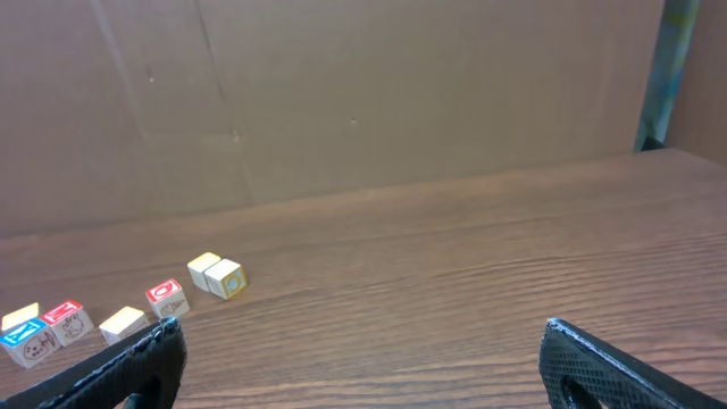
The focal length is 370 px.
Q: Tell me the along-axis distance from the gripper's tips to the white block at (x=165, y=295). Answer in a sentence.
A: To be level with the white block at (x=165, y=295), the gripper must still advance 0.236 meters.
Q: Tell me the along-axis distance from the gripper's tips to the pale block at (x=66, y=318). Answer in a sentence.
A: To be level with the pale block at (x=66, y=318), the gripper must still advance 0.217 meters.
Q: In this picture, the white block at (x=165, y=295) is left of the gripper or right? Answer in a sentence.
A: To center on the white block at (x=165, y=295), the arm must translate left.
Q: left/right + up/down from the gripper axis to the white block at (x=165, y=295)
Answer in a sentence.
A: The in-plane displacement from the gripper axis to the white block at (x=165, y=295) amounts to 0.207 meters left and 0.177 meters down.
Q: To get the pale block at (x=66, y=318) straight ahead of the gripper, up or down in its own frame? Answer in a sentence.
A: In the end effector's frame, the vertical direction toward the pale block at (x=66, y=318) is down.
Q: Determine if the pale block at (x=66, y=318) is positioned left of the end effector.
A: yes
